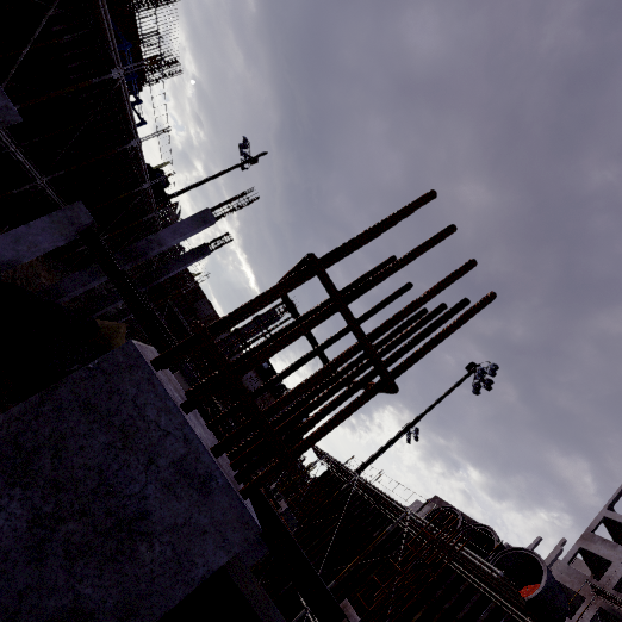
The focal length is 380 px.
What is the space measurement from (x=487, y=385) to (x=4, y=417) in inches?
1067

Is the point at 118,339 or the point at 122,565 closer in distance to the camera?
the point at 122,565

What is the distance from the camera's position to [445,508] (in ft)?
47.1

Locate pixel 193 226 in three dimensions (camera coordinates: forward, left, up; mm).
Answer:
(15920, 4790, 3428)

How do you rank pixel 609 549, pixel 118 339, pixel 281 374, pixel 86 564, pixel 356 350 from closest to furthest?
pixel 86 564 < pixel 356 350 < pixel 281 374 < pixel 118 339 < pixel 609 549

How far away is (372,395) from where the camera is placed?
3.97ft

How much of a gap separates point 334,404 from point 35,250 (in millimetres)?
11319

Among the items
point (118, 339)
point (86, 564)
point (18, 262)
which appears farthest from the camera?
point (118, 339)

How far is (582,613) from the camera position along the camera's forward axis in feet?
94.9

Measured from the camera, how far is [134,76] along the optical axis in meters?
18.1

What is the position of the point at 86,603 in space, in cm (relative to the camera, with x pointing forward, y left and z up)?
(87, 51, -67)

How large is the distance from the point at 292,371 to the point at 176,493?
0.72 metres

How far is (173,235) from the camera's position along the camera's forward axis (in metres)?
15.6

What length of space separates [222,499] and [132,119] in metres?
17.3

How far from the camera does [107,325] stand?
16.2 meters

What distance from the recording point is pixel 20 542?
86 cm

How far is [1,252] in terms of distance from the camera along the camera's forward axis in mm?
9566

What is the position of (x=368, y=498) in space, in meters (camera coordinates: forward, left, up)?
(16.98, -2.65, -8.50)

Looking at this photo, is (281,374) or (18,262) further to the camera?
(18,262)

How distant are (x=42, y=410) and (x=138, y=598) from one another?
1.64 ft

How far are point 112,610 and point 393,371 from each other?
956 mm

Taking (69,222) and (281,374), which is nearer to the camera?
(281,374)

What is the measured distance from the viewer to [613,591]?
2922cm
